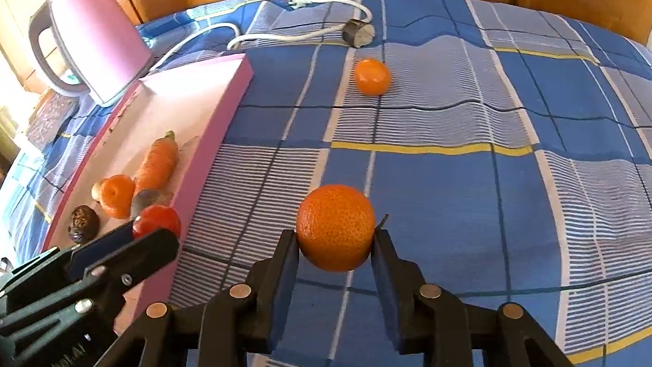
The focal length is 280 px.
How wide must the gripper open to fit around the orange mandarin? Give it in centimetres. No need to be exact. 3
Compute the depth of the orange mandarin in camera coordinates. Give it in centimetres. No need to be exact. 11
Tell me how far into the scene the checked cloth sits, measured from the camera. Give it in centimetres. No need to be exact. 17
